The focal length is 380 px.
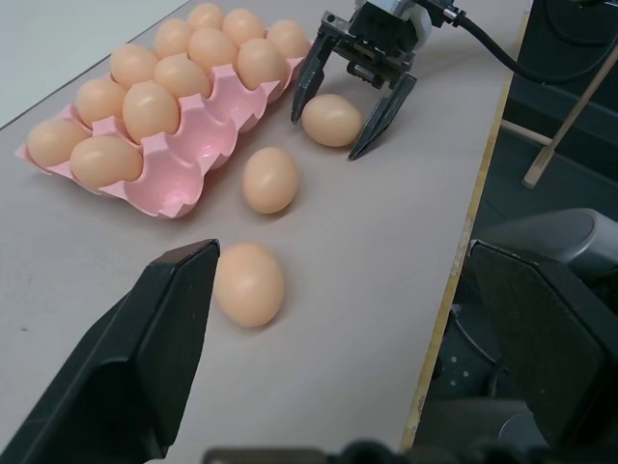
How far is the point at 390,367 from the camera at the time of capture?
7.95 inches

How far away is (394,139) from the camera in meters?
0.31

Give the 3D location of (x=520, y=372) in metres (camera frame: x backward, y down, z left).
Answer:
(-0.079, 0.029, -0.044)

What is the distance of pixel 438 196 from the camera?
272 millimetres

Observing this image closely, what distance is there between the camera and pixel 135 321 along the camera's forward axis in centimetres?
6.3

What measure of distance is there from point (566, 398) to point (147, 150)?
261 millimetres

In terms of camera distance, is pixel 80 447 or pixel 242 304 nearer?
pixel 80 447

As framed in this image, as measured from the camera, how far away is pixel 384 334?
21.3 cm

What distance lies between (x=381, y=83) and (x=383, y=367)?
23.2cm

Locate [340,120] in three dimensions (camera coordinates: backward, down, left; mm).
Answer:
(-280, -84, -23)

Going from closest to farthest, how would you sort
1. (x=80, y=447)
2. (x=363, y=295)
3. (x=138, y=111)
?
(x=80, y=447)
(x=363, y=295)
(x=138, y=111)

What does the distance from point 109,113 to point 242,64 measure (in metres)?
0.11

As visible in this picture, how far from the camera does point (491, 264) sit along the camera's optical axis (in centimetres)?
9.2

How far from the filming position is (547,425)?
7.2 cm

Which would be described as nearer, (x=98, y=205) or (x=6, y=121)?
(x=98, y=205)

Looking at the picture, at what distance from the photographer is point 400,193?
0.899 feet

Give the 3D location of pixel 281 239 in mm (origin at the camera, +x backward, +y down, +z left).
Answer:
(-251, 4, 18)

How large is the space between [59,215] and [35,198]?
2.8cm

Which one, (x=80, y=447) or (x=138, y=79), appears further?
(x=138, y=79)

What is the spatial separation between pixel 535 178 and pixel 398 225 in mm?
1245

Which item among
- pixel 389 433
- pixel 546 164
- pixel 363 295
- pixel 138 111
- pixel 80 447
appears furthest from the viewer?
pixel 546 164

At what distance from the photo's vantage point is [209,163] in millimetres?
257
